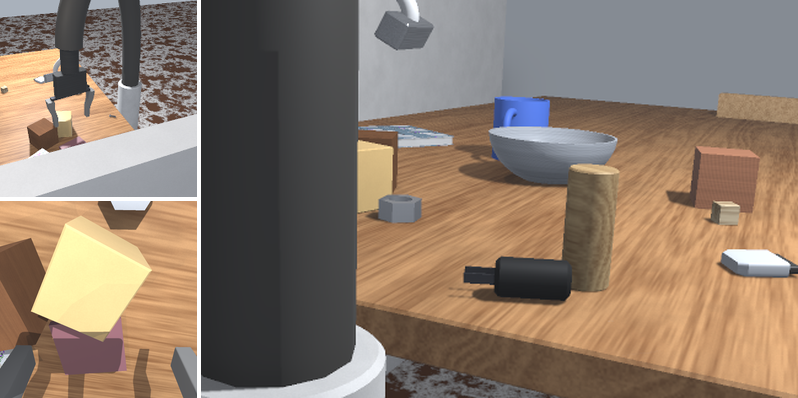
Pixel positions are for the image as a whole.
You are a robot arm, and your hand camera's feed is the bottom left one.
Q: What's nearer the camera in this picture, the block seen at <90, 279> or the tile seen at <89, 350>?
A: The block
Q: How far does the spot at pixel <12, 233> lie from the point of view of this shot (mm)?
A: 141 mm
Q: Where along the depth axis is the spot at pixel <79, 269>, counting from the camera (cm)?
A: 9.3 cm
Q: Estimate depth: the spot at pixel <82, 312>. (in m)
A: 0.105 m
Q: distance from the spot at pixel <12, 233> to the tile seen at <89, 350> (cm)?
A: 12.4 cm
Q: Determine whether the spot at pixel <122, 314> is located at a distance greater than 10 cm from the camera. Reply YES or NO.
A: YES
